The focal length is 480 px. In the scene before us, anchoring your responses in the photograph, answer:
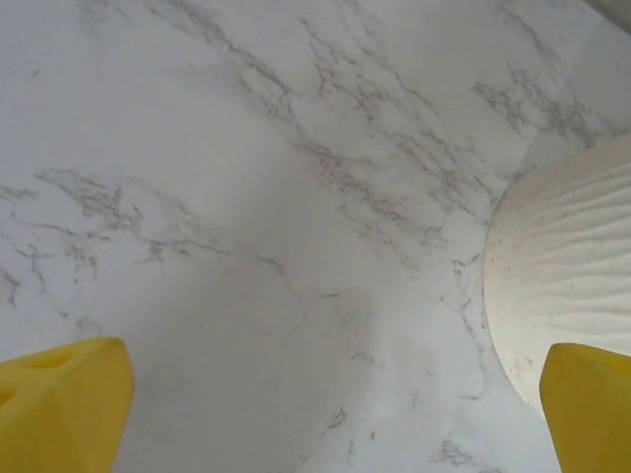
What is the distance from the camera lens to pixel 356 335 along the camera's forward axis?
29.2 cm

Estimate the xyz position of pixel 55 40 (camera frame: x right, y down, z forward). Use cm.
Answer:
(-13.1, -9.9, 23.8)

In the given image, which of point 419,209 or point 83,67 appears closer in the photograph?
point 83,67

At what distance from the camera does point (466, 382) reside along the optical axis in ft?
1.07

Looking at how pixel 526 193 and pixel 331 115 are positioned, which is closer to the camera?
pixel 331 115

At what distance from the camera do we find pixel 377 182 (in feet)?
1.04

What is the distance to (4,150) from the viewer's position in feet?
0.73

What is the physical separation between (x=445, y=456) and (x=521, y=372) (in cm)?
8.0

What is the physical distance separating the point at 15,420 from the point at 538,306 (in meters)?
0.30

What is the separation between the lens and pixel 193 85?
0.879 ft

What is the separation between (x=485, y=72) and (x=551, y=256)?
0.17 meters

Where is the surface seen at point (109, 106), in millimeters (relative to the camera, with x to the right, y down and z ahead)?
(-106, -68, 246)

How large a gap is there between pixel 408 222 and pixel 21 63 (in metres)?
0.24

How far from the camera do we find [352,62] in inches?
12.69

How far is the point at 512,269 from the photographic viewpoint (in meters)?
0.32

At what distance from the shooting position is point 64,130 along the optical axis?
23.4cm

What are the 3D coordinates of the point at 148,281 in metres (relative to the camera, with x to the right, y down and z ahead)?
(-0.084, 0.023, 0.242)

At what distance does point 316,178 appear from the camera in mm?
295

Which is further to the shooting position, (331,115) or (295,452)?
(331,115)

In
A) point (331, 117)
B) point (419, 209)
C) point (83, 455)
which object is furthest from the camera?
point (419, 209)

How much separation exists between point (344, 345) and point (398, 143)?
0.14 meters

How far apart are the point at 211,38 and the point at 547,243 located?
24.7 cm

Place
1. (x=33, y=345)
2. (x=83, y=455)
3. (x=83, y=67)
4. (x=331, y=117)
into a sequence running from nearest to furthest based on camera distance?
(x=83, y=455) → (x=33, y=345) → (x=83, y=67) → (x=331, y=117)
